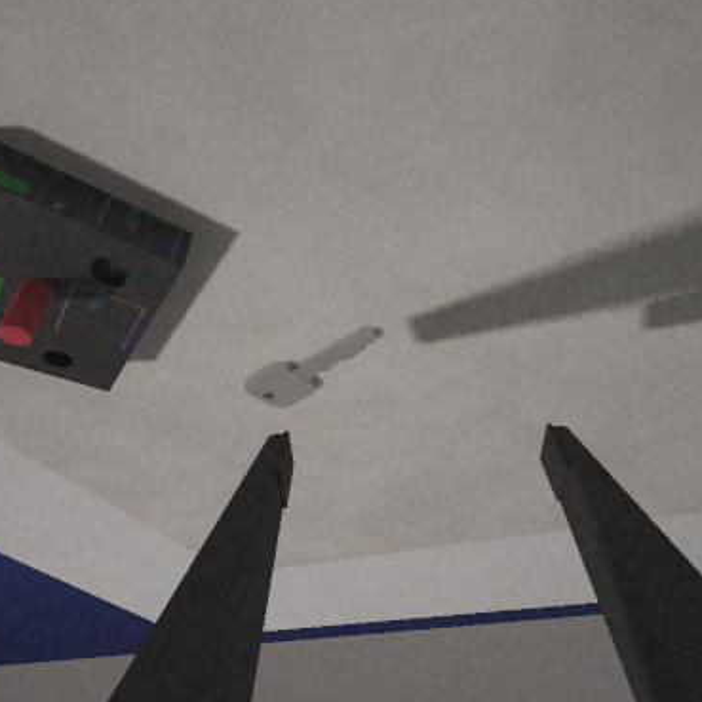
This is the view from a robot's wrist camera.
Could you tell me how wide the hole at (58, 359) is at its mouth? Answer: 0.8 centimeters
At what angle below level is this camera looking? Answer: 39 deg
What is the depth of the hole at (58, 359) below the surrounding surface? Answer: 0.5 centimeters
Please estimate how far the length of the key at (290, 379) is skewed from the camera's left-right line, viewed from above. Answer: 40 deg
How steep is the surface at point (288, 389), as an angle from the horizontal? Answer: 0 deg
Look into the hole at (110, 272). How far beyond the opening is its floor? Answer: 0.4 centimeters
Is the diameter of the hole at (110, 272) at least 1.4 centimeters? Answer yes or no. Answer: no
